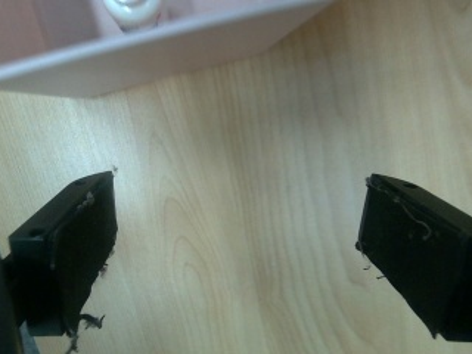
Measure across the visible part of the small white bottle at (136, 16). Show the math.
Real size ~ 2.3 cm
Edge pixels: (112, 16), (160, 16)
Apparent size = 160 - 112 = 48 px
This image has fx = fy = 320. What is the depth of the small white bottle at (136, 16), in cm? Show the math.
Distance from the camera = focal length * real size / apparent size = 320 * 2.3 / 48 = 15.3 cm
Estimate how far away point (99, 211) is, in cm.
8.7
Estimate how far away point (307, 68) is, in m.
0.214
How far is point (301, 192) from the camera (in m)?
0.230
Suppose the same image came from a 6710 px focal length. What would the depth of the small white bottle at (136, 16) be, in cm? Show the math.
Distance from the camera = focal length * real size / apparent size = 6710 * 2.3 / 48 = 321.5 cm
